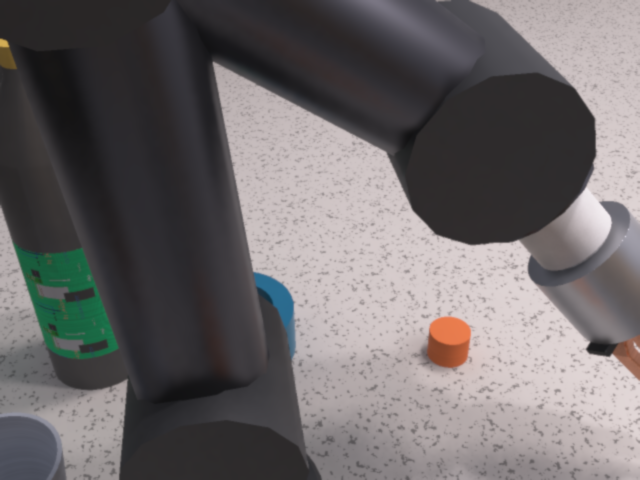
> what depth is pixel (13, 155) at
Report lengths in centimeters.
52.7
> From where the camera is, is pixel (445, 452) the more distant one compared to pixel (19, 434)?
yes
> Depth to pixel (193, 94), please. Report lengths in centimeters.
31.9
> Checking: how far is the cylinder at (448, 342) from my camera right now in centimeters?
66.4
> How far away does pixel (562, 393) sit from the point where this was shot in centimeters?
65.2
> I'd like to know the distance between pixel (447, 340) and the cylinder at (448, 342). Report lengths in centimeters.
0.3
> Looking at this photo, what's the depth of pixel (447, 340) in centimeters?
66.6
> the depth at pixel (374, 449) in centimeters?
60.6
